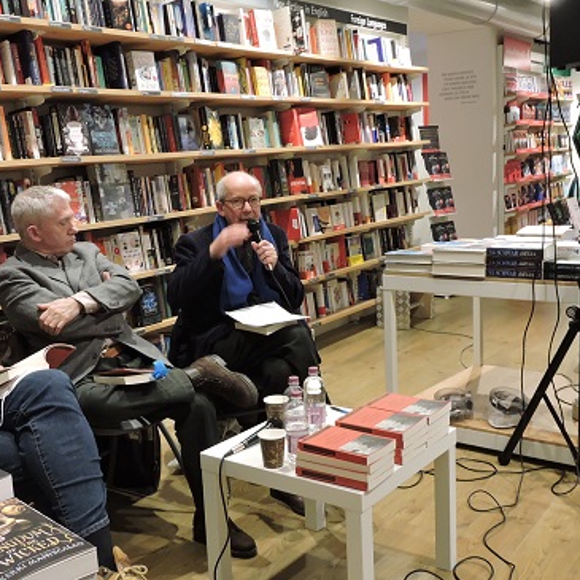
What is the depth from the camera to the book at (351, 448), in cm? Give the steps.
Edge pixels: (300, 442), (395, 449)
Real size across the view ~ 25.8 cm
Size in the image = sqrt((395 - 300)**2 + (449 - 442)**2) = 95 px
Focal length ~ 730 px
Distance from the camera = focal length * real size / size in the image = 730 * 25.8 / 95 = 198.3 cm
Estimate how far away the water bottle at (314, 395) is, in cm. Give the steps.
Edge pixels: (313, 366), (317, 431)
Real size across the view ~ 20.4 cm
Size in the image = sqrt((317 - 313)**2 + (431 - 366)**2) = 65 px
Distance from the camera = focal length * real size / size in the image = 730 * 20.4 / 65 = 229.1 cm
